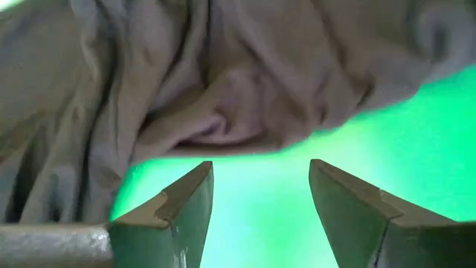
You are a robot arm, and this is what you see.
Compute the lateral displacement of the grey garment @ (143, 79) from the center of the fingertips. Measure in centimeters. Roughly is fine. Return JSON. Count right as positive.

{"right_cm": -10}

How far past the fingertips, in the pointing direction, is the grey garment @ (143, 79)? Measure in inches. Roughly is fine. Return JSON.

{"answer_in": 6}

